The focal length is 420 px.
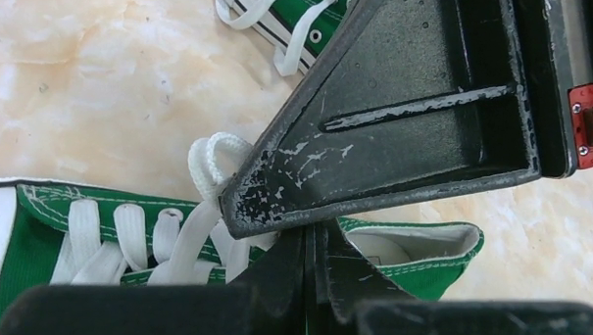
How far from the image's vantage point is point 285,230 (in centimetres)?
11.9

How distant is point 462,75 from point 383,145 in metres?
0.03

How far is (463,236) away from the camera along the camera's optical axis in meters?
0.20

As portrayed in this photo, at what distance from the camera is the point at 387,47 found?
4.31 inches

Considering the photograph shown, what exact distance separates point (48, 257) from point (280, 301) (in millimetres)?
157

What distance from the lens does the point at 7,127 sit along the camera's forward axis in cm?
22.3

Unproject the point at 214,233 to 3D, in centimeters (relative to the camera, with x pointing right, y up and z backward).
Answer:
(-3.3, -2.6, -17.1)

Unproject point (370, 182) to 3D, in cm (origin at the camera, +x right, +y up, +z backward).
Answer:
(2.0, -0.4, -11.2)

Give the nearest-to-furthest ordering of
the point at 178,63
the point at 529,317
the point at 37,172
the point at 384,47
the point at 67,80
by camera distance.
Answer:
the point at 529,317, the point at 384,47, the point at 37,172, the point at 67,80, the point at 178,63

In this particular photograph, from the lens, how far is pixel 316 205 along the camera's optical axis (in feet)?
0.36

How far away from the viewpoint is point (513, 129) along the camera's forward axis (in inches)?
4.10

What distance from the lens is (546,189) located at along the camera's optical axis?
0.37 meters

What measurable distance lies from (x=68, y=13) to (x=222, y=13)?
4.07 inches

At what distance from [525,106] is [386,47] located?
0.04 metres

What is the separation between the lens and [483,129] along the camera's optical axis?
0.11m

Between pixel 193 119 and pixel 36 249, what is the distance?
0.373 feet

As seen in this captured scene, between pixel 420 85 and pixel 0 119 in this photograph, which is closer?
pixel 420 85

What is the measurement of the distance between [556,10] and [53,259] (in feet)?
0.67

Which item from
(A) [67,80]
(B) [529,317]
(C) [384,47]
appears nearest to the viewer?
(B) [529,317]

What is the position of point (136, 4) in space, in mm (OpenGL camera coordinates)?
(-111, 113, -296)

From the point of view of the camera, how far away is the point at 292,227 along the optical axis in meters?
0.12

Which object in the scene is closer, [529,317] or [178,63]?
[529,317]

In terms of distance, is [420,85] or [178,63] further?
[178,63]
